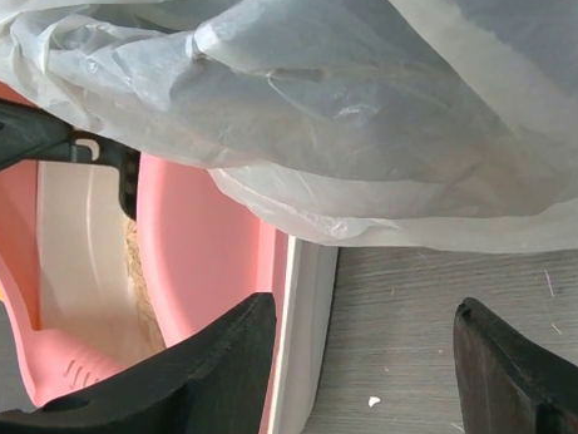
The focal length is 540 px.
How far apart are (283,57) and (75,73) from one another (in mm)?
46

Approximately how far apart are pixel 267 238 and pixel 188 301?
5.4 cm

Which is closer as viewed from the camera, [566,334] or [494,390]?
[494,390]

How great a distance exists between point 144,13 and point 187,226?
0.533 ft

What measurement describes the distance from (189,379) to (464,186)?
72 mm

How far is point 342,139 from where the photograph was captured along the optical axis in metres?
0.11

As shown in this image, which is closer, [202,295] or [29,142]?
[202,295]

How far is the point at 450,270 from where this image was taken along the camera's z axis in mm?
337

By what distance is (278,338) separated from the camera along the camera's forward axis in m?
0.32

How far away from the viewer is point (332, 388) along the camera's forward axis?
0.40 meters

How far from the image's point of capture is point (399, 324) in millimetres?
362

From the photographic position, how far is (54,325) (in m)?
0.49

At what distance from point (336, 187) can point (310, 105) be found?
45 millimetres

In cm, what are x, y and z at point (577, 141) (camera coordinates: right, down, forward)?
(5.6, -1.5, 9.9)

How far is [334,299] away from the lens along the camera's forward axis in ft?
1.30

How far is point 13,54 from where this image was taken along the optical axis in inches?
4.80

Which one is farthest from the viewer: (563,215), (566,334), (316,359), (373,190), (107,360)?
(107,360)

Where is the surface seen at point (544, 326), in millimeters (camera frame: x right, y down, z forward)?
(150, 64, 298)

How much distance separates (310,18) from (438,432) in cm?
33.1

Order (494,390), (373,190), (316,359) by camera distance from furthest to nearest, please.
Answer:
(316,359) > (373,190) > (494,390)

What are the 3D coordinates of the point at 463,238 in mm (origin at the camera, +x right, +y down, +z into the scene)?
(59, 7, 178)

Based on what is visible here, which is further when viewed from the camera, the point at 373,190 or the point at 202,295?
the point at 202,295

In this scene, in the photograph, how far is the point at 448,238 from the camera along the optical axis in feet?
0.59
